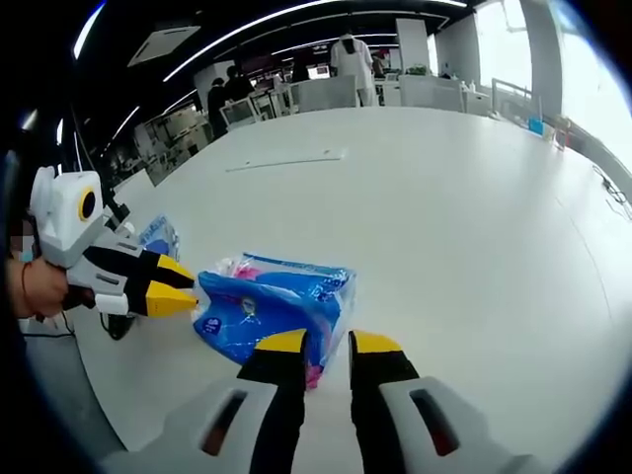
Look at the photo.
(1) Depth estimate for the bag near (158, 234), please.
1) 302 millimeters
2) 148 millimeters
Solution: 1)
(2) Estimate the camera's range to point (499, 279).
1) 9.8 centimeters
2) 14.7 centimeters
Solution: 2)
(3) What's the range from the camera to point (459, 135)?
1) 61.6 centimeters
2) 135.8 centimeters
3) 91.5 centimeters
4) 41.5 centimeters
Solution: 4)
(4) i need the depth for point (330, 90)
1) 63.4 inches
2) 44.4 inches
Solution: 2)
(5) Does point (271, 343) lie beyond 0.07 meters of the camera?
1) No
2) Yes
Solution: 2)
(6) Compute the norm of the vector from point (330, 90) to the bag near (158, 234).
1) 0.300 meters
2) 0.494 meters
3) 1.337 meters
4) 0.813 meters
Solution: 3)
